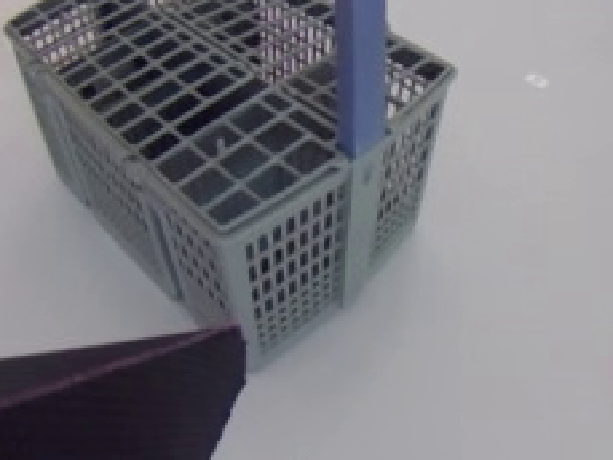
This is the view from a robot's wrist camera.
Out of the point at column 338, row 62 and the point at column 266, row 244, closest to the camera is the point at column 338, row 62.
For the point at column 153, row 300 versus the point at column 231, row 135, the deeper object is the point at column 153, row 300.
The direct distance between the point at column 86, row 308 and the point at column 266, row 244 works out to 6.1 in.
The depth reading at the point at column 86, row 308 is 13.3 in.
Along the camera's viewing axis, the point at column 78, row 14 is 12.3 in out.
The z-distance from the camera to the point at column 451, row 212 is 15.0 in.
